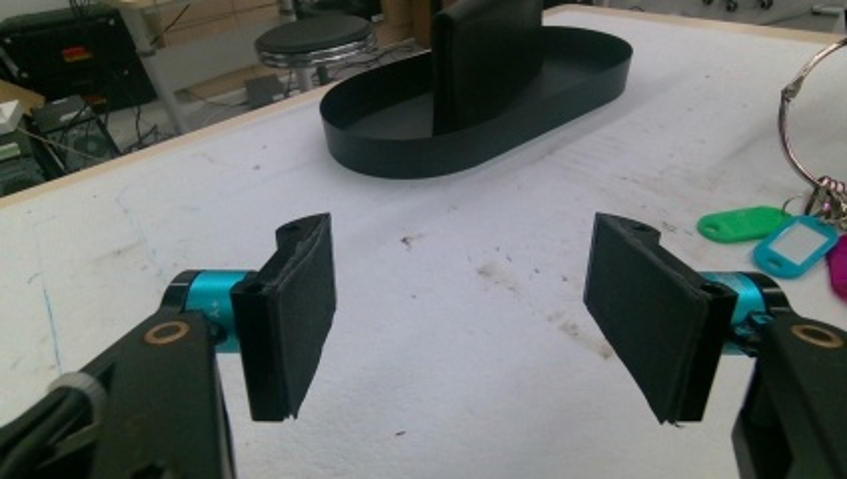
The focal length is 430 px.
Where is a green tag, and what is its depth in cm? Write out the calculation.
Pixel: (740, 224)
Endpoints: (700, 232), (789, 217)
Span in pixels = sqrt((789 - 700)^2 + (232 - 217)^2) = 90 px
True span ≈ 4.7 cm
Depth = focal length * true span / span in pixels = 430 * 4.7 / 90 = 22.5 cm
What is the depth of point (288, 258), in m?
0.08
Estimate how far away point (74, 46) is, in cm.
198.5
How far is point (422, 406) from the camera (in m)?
0.17
